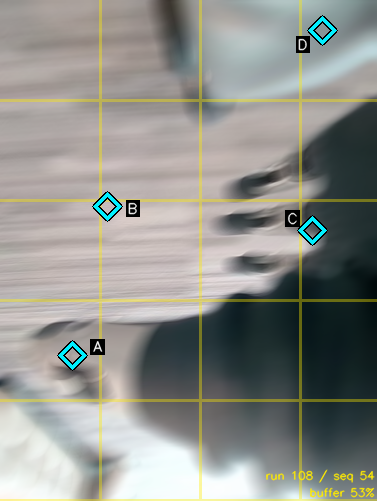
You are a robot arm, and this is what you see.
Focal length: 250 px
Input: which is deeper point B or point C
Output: Point B
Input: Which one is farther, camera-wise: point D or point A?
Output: Point D
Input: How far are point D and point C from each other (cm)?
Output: ~16.8 cm
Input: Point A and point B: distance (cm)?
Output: ~65.8 cm
